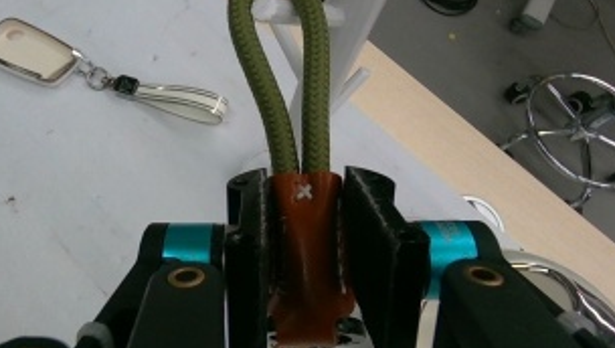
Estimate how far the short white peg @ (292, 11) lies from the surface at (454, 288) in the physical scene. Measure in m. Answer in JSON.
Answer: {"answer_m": 0.09}
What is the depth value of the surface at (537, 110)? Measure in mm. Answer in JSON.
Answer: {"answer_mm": 1247}
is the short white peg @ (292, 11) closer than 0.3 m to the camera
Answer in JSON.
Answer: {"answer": true}
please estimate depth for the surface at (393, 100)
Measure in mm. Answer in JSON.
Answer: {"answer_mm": 419}
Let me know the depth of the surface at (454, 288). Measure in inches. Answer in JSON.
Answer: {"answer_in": 3}
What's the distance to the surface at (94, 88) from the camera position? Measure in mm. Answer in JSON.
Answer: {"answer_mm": 329}
